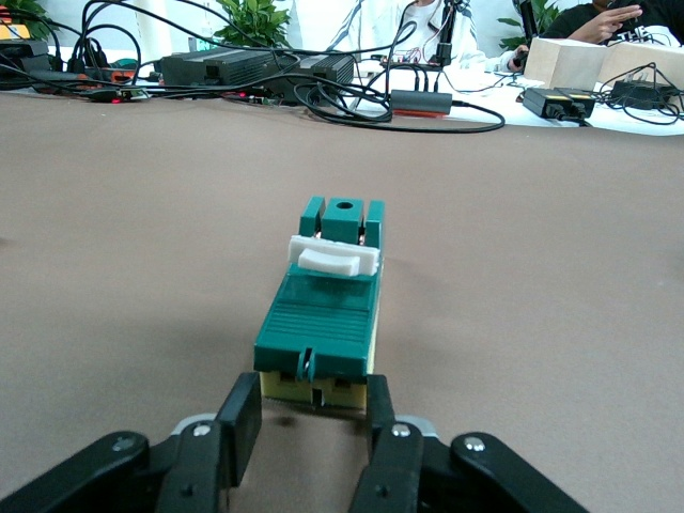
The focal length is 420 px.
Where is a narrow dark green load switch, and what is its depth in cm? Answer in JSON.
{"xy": [314, 347], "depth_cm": 15.3}
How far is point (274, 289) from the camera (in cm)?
23.1
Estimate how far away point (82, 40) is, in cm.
72.0
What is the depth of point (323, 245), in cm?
17.4
